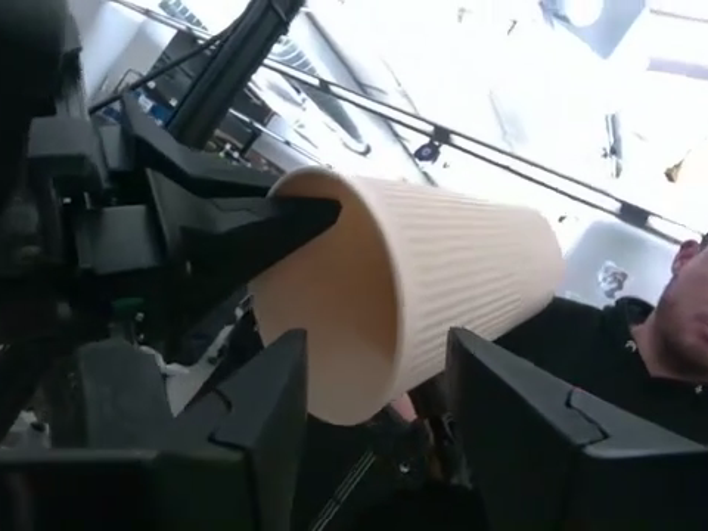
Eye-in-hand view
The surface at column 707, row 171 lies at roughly 227 centimetres from the camera.
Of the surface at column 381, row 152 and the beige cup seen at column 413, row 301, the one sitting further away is the surface at column 381, row 152.
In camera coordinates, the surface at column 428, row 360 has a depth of 14 centimetres.
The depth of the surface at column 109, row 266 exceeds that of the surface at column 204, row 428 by 6 centimetres.
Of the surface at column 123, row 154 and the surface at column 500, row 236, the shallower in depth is the surface at column 123, row 154.
